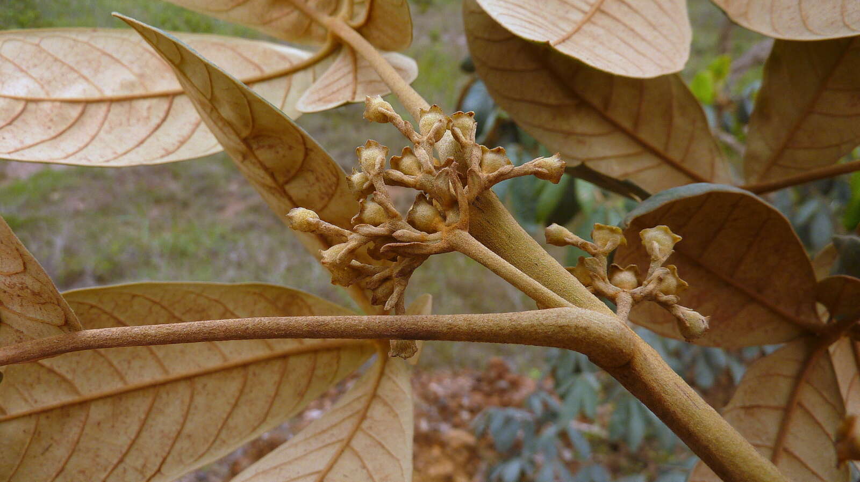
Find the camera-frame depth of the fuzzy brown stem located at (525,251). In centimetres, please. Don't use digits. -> twelve centimetres
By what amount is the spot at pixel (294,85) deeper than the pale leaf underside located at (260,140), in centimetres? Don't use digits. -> five centimetres
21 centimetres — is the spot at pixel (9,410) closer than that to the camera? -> yes
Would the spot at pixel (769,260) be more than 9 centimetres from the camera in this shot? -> yes
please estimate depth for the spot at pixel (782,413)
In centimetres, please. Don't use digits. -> sixteen centimetres
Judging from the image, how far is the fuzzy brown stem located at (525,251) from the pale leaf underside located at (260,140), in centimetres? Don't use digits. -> six centimetres
